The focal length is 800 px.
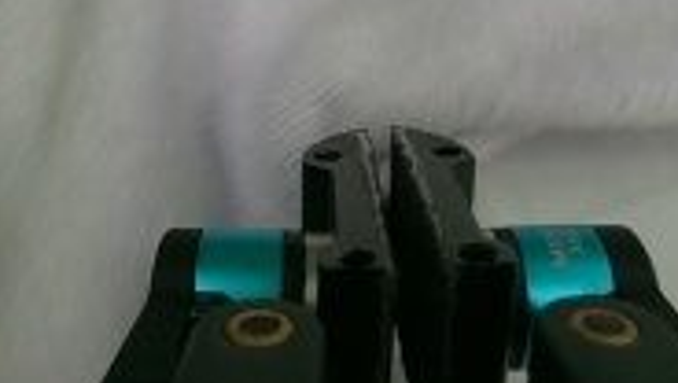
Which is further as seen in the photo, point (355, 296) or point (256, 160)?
point (256, 160)

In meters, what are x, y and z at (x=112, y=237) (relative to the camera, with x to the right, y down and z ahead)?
(-0.035, 0.007, 0.121)

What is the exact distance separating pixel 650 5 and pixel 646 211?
3.4 centimetres

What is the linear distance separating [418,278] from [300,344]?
2.2 centimetres

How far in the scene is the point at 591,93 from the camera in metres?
0.127

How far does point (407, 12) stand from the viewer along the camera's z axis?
12.4 cm

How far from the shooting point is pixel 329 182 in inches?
3.81

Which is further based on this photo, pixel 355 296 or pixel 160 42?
pixel 160 42

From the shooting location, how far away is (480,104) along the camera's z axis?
0.120m

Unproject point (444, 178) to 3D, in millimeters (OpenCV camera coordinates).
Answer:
(12, -2, 93)

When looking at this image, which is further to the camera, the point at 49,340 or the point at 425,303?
the point at 49,340

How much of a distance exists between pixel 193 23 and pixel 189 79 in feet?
0.036

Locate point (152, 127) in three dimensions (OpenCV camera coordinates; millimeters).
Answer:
(-30, -10, 128)

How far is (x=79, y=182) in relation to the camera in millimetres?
123

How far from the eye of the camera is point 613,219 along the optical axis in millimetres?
123

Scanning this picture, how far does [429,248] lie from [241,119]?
0.057m

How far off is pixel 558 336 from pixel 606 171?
64 mm

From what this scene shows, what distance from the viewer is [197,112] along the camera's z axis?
13.4 cm

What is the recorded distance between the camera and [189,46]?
0.446ft

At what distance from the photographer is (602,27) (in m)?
0.131

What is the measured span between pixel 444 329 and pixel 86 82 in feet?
0.256
